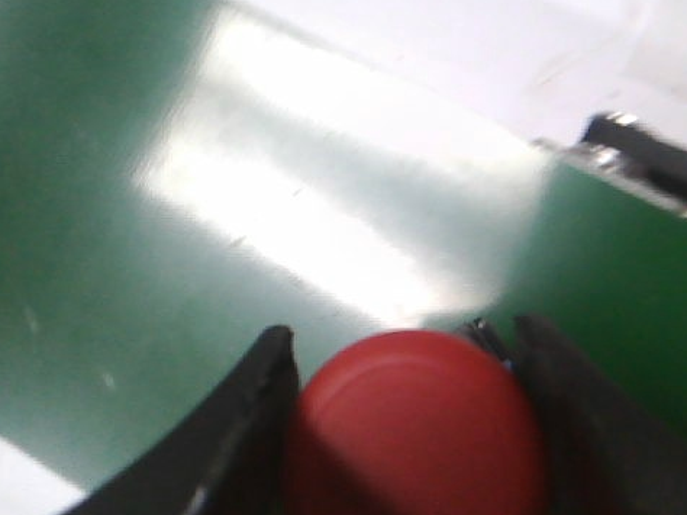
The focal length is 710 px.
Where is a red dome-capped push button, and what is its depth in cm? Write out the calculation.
Pixel: (415, 450)
Opposite edges: (287, 439), (542, 439)
Size in the image = 542 - 287 = 255 px
Physical size ≈ 3.2 cm
Distance from the camera = focal length × physical size / size in the image = 710 × 3.2 / 255 = 8.9 cm
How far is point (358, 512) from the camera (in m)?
0.085
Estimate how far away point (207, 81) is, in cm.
23.0
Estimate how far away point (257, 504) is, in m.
0.084
